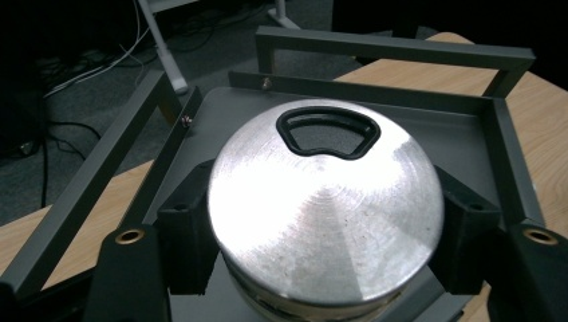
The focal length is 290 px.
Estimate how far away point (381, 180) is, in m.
0.077
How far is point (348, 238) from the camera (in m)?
0.067
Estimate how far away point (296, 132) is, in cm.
8.8
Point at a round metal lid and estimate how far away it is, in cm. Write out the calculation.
Position in the image: (326, 218)
Endpoints: (209, 202), (441, 202)
Apparent size = 441 - 209 = 232 px
Actual size ~ 5.9 cm
Depth = focal length * actual size / apparent size = 290 * 5.9 / 232 = 7.4 cm
